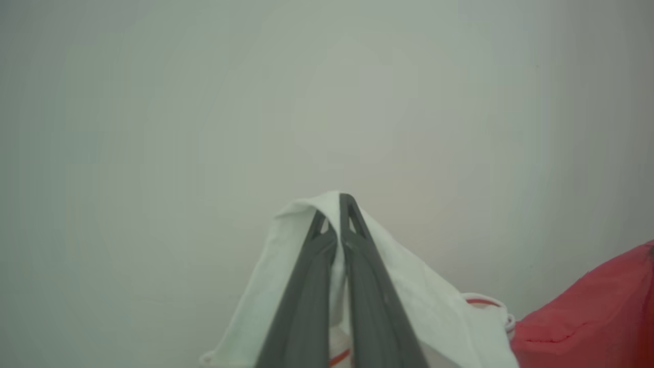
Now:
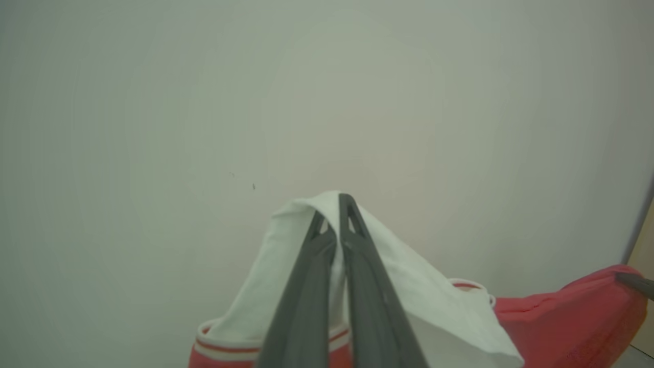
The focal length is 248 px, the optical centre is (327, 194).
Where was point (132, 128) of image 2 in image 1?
[119, 253]
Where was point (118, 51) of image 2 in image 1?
[98, 175]
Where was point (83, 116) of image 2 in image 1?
[68, 249]
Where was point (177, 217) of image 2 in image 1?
[174, 334]
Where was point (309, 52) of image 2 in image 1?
[301, 142]
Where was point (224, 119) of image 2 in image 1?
[216, 228]
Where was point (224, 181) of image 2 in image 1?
[221, 289]
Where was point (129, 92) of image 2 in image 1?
[113, 216]
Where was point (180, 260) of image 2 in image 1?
out of view
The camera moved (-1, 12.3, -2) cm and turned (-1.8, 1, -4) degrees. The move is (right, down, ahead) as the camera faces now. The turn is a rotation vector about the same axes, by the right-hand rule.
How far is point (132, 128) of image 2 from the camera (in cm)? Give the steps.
In image 1: (119, 253)
Lens distortion: too large to triangulate
Depth ~ 29.2 cm
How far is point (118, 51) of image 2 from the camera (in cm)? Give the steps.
In image 1: (98, 175)
Lens distortion: too large to triangulate
Depth ~ 28.2 cm
